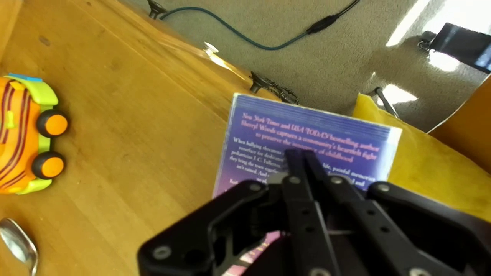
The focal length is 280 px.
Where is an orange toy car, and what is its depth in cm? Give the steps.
Location: (33, 123)
Edge pixels: (33, 78), (33, 191)
Apparent size = 191 − 78 = 113 px
Physical size ≈ 11.4 cm
Distance = focal length × physical size / apparent size = 280 × 11.4 / 113 = 28.2 cm
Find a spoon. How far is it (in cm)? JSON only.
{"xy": [19, 243], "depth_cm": 31.3}
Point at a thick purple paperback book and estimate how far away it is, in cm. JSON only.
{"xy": [273, 127], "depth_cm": 17.4}
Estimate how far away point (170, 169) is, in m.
0.247
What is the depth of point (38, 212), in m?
0.320
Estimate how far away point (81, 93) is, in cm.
28.6
